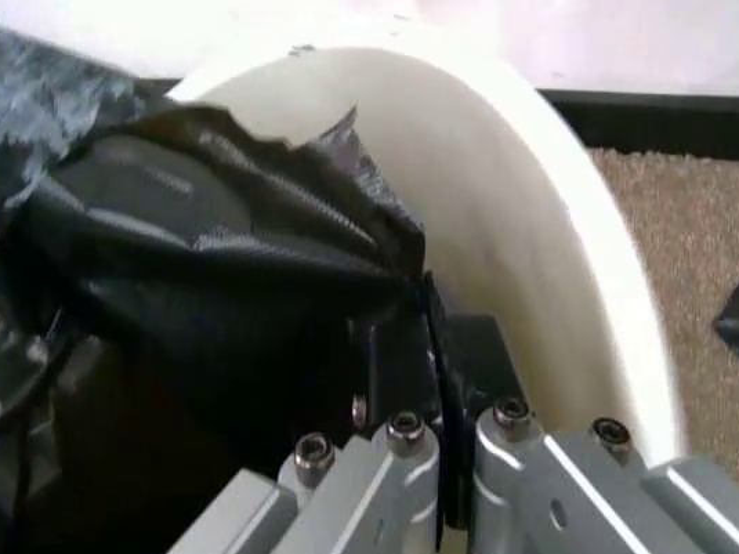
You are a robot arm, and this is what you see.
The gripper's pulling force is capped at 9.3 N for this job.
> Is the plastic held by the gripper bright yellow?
No, it's black.
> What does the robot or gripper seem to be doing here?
It seems to be handling a black plastic bag at a white bin.
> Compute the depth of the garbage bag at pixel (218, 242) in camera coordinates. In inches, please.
5.0 inches
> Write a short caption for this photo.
Gripper holding black plastic over a white bin
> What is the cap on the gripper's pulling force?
9.3 N
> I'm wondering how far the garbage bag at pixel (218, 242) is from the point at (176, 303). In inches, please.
0.8 inches
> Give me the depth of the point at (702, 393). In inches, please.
13.5 inches
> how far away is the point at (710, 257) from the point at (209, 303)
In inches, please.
16.4 inches
